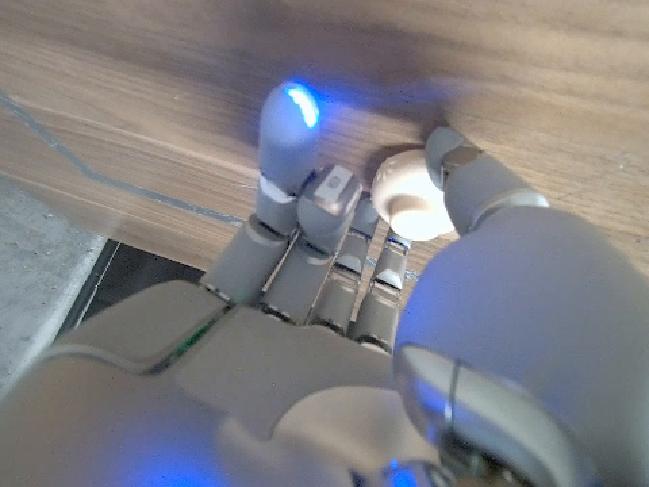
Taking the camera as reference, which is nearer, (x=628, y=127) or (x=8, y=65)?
(x=628, y=127)

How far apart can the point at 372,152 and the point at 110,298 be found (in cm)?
63.6

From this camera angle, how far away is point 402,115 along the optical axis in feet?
0.306

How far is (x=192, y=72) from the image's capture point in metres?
0.110

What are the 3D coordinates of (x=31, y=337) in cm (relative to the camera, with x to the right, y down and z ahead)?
(-48.6, 14.6, 53.4)

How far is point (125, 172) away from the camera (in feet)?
0.632

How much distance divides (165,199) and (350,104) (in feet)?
0.508

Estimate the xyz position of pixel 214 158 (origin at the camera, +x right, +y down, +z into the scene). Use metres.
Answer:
(-0.052, -0.037, 0.149)

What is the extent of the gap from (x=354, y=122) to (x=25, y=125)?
0.200 meters

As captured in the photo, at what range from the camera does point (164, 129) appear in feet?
0.471

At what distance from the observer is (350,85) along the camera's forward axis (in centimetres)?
9.2

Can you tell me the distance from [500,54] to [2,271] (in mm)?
646

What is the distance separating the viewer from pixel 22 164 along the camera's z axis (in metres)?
0.236

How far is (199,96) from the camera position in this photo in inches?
4.68

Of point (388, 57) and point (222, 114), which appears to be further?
point (222, 114)

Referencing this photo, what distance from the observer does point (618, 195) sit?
0.088 m

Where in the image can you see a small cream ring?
(411, 191)
